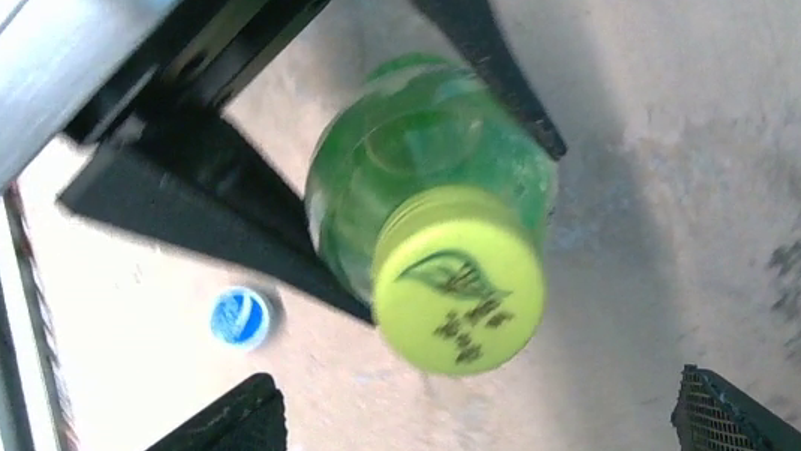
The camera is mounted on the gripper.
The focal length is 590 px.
To push the blue cap located at (243, 310) toward the green bottle located at (427, 213), which side of the blue cap located at (243, 310) does my hand go on, left or right, from the camera's view?
Answer: left
Which way, rightward or leftward in the camera's view, must the blue cap located at (243, 310) be slid to knock into the yellow-green cap located at (457, 265)?
Answer: rightward
Under the rule 'ignore the green bottle located at (427, 213) unless it is the nearer of it and the blue cap located at (243, 310) to the lens', is the green bottle located at (427, 213) ignored?
Answer: no
